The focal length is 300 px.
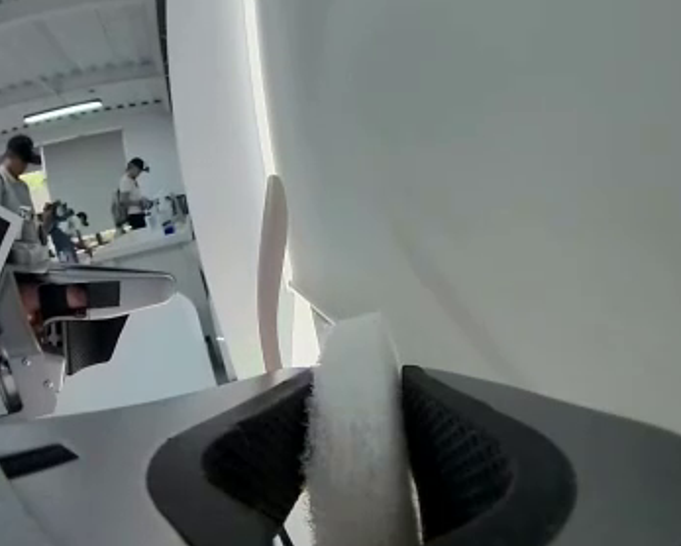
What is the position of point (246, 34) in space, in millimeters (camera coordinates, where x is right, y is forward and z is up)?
(-206, 482, 482)

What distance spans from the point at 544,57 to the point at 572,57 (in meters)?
0.015

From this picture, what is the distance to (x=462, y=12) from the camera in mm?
129

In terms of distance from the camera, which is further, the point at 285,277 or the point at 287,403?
the point at 285,277

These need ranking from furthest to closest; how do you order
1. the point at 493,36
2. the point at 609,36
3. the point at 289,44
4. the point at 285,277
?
the point at 285,277, the point at 289,44, the point at 493,36, the point at 609,36

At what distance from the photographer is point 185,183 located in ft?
1.718

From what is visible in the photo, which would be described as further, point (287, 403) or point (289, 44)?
point (289, 44)

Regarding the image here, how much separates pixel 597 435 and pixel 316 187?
0.387m

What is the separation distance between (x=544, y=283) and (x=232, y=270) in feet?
1.881

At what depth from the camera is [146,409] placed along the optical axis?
0.075 metres

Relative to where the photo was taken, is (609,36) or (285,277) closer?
(609,36)

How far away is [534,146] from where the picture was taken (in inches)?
5.05

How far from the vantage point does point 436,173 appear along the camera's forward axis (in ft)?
0.651

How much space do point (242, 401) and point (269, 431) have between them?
0.011 metres

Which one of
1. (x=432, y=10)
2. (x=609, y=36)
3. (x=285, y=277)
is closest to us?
(x=609, y=36)

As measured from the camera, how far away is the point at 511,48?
11.5cm

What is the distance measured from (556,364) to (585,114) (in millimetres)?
143

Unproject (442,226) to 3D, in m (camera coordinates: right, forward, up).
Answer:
(0.076, 0.212, 0.033)

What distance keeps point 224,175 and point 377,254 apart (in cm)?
40.7

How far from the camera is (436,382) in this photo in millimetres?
93

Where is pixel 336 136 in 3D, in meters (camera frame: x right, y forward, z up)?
(-0.006, 0.307, 0.151)

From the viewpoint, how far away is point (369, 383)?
0.103 meters

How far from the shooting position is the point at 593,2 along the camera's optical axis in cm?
7.1
